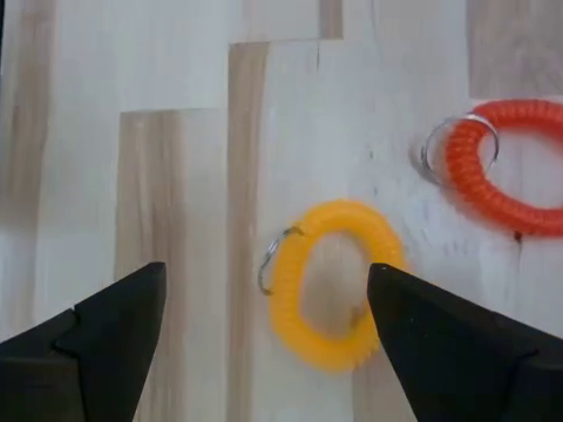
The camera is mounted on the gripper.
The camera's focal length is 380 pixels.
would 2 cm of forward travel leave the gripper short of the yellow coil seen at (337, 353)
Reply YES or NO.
NO

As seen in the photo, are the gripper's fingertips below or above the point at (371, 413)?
The gripper's fingertips appear above the point at (371, 413) in the photo.

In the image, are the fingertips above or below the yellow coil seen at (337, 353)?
The fingertips appear above the yellow coil seen at (337, 353) in the image.

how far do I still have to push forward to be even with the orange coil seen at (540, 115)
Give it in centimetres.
About 3.4 cm along the axis.

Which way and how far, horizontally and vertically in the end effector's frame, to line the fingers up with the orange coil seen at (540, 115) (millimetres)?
You'd move 93 mm right and 42 mm up.

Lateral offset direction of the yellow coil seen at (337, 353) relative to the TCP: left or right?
Hmm, right.

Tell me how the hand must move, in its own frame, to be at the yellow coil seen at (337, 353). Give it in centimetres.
Go 2.5 cm right, 3.4 cm down and 0.8 cm forward.

